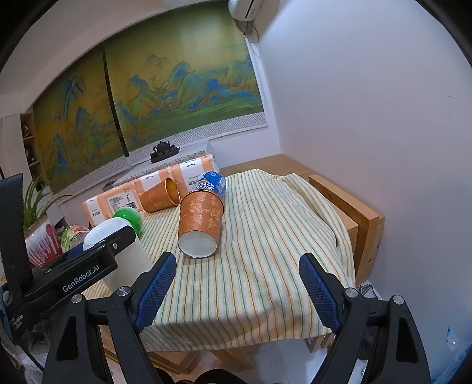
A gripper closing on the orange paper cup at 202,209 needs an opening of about 58 mm.
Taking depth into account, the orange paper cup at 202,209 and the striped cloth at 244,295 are 129 mm apart.
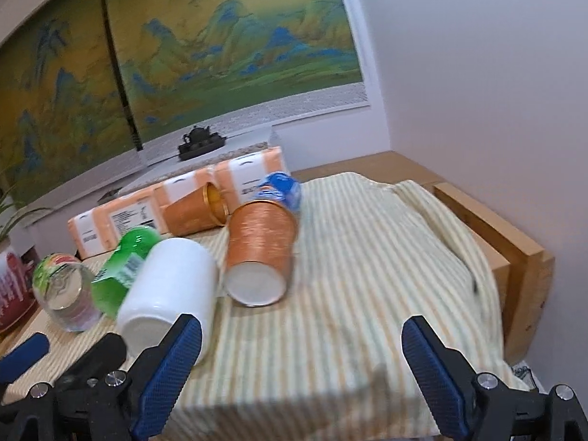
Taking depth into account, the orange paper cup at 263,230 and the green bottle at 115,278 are 161 mm apart.
